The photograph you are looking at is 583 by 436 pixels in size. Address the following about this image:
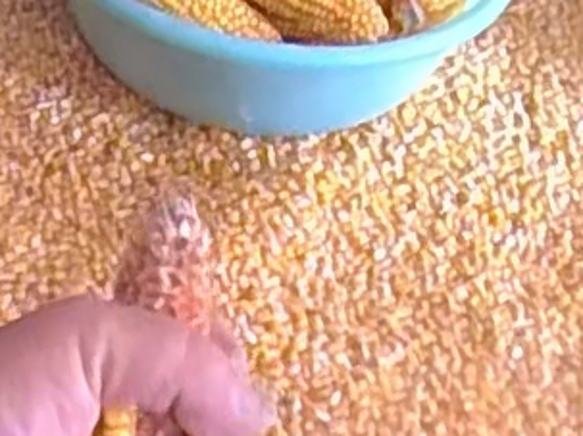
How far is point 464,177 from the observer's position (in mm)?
944

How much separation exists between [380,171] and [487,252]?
0.380 ft

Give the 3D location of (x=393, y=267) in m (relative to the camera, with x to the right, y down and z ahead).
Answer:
(0.082, 0.040, 0.870)

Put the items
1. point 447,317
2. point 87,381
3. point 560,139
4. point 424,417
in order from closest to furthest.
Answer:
point 87,381
point 424,417
point 447,317
point 560,139

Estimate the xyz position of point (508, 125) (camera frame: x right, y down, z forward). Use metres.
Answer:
(0.200, -0.085, 1.003)

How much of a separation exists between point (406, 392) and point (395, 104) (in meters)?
0.296

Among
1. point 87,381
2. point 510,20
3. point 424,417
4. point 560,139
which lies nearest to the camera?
point 87,381

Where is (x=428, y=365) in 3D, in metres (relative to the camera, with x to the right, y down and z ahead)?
(0.100, 0.109, 0.799)

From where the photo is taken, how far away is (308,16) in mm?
837

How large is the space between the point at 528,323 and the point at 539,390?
0.217 feet

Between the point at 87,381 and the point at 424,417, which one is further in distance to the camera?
the point at 424,417

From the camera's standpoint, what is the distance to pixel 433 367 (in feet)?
2.625

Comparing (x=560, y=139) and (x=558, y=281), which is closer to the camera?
(x=558, y=281)

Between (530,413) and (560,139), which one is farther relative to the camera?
(560,139)

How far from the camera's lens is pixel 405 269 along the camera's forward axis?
0.870 metres

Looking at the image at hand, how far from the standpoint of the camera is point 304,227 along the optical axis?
2.811ft

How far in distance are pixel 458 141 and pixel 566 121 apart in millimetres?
114

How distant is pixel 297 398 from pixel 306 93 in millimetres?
257

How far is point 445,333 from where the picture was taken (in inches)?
32.53

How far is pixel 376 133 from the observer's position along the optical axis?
96.6cm

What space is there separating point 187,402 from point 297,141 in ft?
2.194

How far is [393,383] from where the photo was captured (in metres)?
0.779

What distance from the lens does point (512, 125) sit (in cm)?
100.3
